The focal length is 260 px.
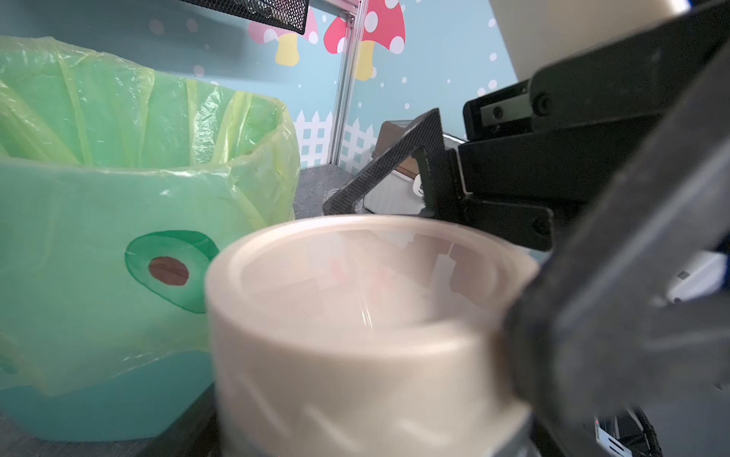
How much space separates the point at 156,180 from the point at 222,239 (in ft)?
0.14

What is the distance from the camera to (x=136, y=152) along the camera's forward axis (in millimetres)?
256

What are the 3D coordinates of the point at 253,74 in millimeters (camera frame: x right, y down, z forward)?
(-273, -328, 605)

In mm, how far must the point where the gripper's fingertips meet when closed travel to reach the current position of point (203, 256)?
103

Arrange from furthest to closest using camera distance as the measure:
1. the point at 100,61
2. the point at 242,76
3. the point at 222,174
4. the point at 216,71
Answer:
the point at 242,76
the point at 216,71
the point at 100,61
the point at 222,174

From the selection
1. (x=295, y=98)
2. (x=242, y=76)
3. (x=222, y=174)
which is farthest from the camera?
(x=295, y=98)

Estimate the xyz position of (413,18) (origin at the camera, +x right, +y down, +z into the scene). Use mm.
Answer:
(116, -497, 668)

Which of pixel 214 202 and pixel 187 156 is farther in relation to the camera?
pixel 187 156

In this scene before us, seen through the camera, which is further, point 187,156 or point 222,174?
point 187,156

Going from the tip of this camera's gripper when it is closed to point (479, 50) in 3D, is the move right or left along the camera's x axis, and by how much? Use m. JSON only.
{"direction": "right", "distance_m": 0.261}

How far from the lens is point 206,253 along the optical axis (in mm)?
137

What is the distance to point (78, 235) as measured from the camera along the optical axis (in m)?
0.11

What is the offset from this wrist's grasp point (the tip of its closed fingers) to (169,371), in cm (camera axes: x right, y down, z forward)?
(-13.7, 4.6, 8.0)

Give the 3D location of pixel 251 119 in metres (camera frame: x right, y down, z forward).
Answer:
(-0.122, -0.100, 0.265)

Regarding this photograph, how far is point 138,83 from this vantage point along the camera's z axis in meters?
0.24

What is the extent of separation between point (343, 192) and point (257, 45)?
633 millimetres

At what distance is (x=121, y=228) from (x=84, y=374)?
8.6 cm

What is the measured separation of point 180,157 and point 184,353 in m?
0.19

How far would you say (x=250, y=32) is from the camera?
0.56 m

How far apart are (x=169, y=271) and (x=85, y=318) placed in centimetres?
3.9

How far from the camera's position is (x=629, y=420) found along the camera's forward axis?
0.35 meters

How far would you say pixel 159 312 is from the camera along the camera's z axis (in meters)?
0.14

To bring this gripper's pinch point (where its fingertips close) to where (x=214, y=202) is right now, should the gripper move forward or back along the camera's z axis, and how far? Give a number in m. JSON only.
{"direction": "forward", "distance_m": 0.031}

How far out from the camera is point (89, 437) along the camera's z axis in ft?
0.70

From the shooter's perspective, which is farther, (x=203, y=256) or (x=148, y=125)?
(x=148, y=125)

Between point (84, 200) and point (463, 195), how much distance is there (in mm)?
173

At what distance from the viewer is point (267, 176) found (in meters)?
0.16
